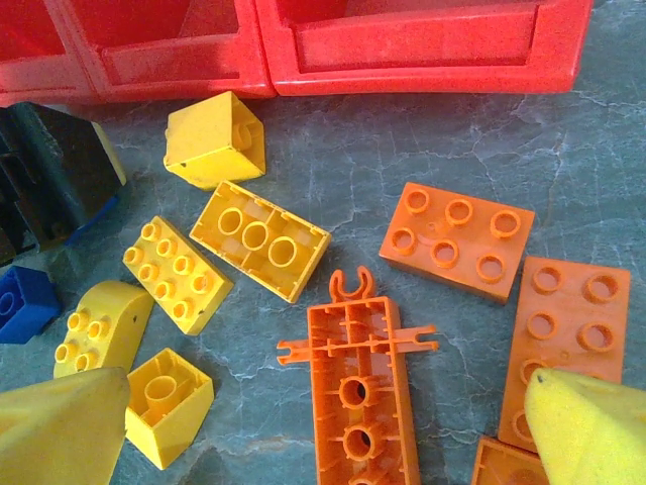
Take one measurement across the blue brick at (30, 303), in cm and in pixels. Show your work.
Physical size ≈ 4.0 cm
Endpoints: (30, 269), (30, 337)
Size in pixels = 337 − 269 = 68 px
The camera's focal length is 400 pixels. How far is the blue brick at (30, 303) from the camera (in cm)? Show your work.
Distance from the camera = focal length × physical size ÷ size in pixels = 400 × 4.0 ÷ 68 = 23.5 cm
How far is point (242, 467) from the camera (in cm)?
16.7
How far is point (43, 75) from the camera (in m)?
0.25
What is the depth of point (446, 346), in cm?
15.1
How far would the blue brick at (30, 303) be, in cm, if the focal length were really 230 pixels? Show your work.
Distance from the camera = focal length × physical size ÷ size in pixels = 230 × 4.0 ÷ 68 = 13.5 cm
